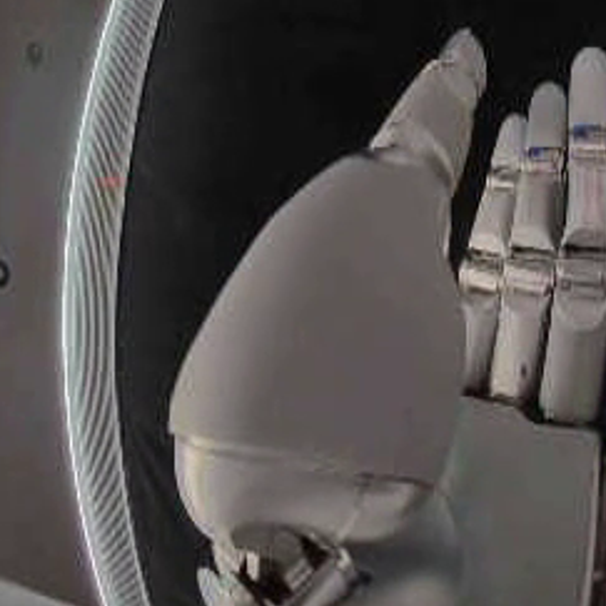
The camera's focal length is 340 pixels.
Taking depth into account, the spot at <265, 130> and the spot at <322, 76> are 189 millimeters apart.
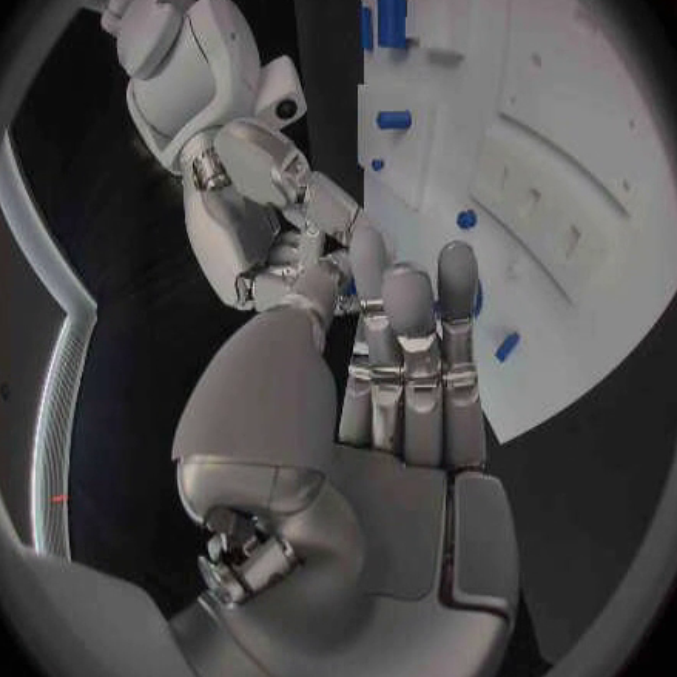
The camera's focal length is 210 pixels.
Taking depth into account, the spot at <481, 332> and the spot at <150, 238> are 1729 millimeters apart.
